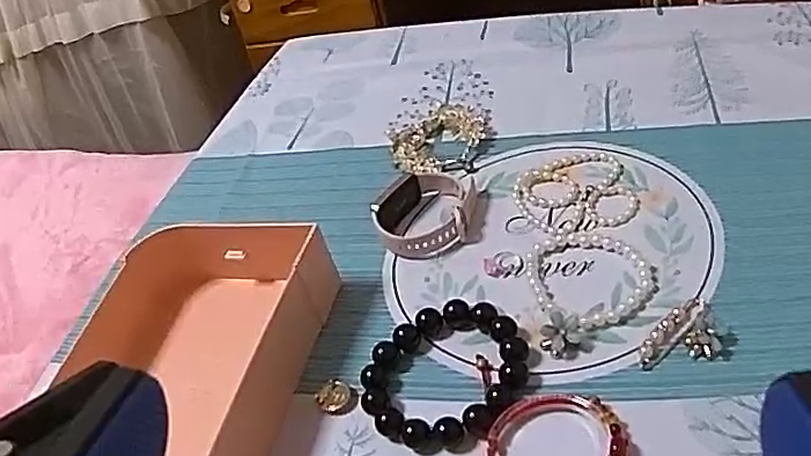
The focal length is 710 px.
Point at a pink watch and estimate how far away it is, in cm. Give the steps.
Location: (393, 210)
Edge pixels: (373, 216), (474, 216)
Span in pixels = 474 − 373 = 101 px
Real span ≈ 6.6 cm
Depth = focal length × real span ÷ span in pixels = 710 × 6.6 ÷ 101 = 46.4 cm
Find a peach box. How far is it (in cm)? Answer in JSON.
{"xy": [220, 309], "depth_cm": 42.3}
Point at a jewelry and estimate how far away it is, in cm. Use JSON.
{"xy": [503, 382], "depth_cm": 33.7}
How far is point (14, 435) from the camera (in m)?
0.105
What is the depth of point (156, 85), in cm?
140.9
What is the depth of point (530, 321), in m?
0.374
